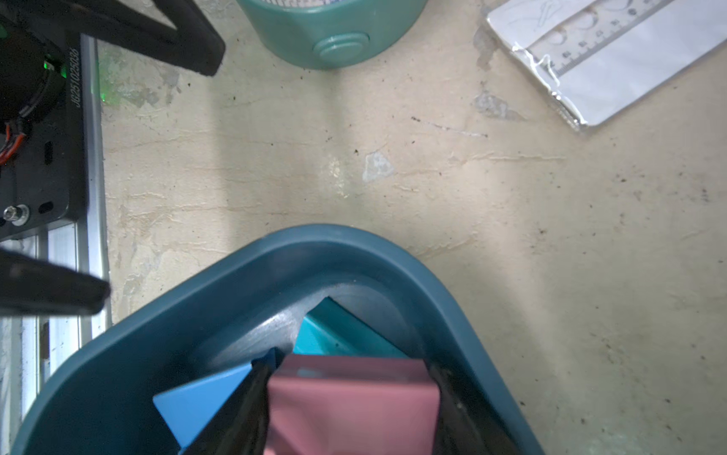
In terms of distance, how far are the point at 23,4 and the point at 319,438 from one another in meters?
0.15

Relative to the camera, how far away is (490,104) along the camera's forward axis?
0.16 m

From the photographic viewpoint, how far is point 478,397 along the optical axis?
0.09 metres

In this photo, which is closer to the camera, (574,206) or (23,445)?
(23,445)

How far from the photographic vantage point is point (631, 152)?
0.15 m

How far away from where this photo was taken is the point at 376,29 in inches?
6.16

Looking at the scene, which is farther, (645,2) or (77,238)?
(77,238)

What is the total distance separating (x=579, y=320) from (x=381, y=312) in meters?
0.09

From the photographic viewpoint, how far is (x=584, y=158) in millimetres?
150

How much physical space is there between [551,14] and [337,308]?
0.18 metres

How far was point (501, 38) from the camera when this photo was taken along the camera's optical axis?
0.16m

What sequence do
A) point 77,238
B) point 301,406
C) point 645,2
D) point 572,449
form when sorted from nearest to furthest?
point 301,406 → point 572,449 → point 645,2 → point 77,238

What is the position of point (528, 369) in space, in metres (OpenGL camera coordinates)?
(0.077, -0.062, -0.138)

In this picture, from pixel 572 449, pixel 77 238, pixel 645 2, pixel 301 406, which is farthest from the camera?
pixel 77 238

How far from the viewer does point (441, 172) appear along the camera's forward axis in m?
0.16

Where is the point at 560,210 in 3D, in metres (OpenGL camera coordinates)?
(0.098, 0.008, -0.147)

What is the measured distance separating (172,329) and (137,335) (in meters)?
0.01

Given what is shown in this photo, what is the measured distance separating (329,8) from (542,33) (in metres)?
0.11

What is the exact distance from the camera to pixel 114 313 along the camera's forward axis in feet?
0.54

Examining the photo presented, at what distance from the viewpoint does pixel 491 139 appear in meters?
0.16

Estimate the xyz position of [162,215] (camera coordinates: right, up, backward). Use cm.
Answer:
(-12.6, 0.7, -17.2)

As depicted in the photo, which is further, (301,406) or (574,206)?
(574,206)

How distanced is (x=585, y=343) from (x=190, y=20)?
20.5 cm
